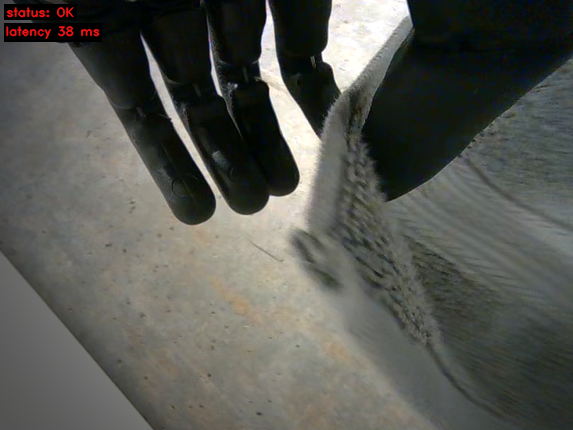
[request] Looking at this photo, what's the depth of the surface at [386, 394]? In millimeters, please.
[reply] 480 millimetres.
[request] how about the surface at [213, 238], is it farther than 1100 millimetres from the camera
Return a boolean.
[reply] False
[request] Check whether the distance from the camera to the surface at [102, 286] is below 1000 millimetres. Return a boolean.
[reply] True
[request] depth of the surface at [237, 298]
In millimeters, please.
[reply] 552 millimetres.
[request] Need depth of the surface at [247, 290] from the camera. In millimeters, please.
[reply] 552 millimetres.
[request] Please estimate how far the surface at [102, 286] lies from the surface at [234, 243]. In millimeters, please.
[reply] 248 millimetres.
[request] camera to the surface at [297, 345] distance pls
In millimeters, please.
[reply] 516 millimetres.
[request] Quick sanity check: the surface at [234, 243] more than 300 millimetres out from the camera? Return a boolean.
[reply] True
